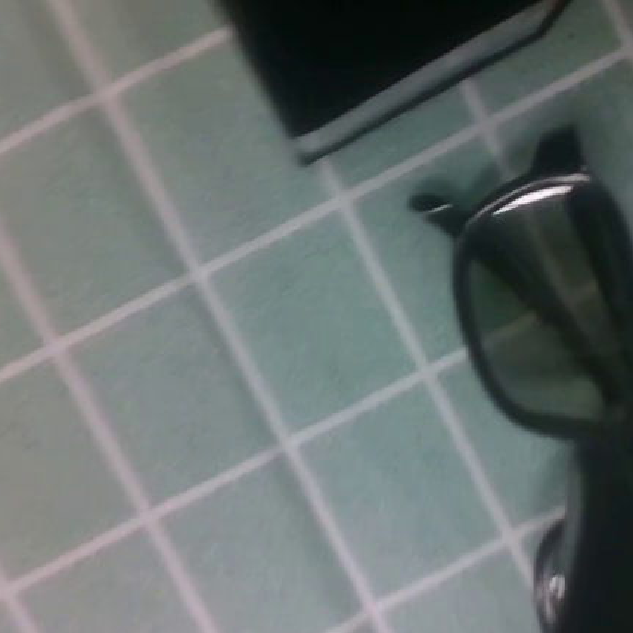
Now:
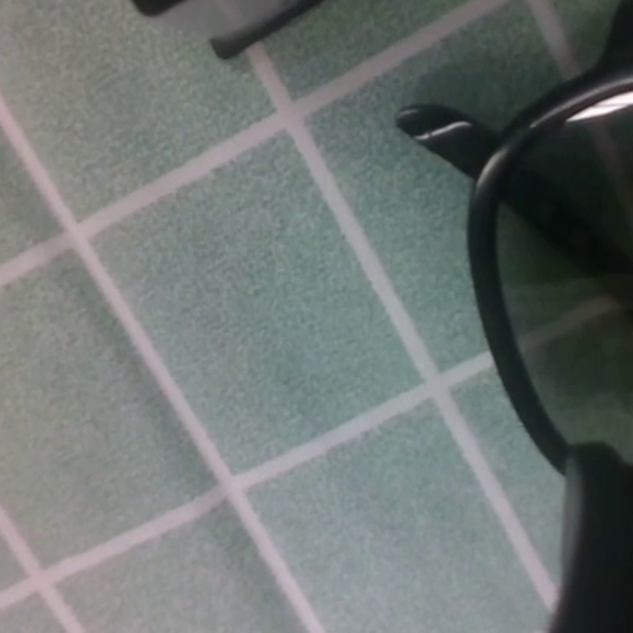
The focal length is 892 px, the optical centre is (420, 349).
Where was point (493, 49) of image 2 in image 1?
[464, 165]
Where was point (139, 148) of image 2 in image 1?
[243, 219]
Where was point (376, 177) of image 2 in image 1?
[392, 239]
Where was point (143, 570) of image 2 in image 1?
[224, 505]
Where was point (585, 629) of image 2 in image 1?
on the gripper
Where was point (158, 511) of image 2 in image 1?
[238, 461]
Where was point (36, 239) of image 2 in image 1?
[171, 276]
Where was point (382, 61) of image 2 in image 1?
[398, 170]
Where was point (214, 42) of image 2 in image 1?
[300, 156]
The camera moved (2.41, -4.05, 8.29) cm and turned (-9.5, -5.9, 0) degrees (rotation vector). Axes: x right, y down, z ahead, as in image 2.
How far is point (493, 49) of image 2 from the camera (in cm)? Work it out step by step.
Match in image 1: (464, 165)
Lens distortion: small
Without the rotation = (464, 165) rotated by (9.5, 5.9, 0) degrees = (562, 1)
Shift in x = 562 - 493 = 69 px
Pixels from centre = 562 - 420 = 142 px
Depth = (focal length · move right - pixels from centre · move ahead) / shift = (892 · 2.41 - 142 · 8.29) / 69 = (2149.72 - 1177.18) / 69 = 972.54 / 69 = 14.1 cm
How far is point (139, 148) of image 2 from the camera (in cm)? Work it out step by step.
Match in image 1: (243, 219)
Lens distortion: small
Without the rotation = (243, 219) rotated by (9.5, 5.9, 0) degrees = (332, 66)
Shift in x = 332 - 139 = 193 px
Pixels from centre = 332 - 420 = -88 px
Depth = (focal length · move right - pixels from centre · move ahead) / shift = (892 · 2.41 - (-88) · 8.29) / 193 = (2149.72 - (-729.52)) / 193 = 2879.24 / 193 = 14.9 cm
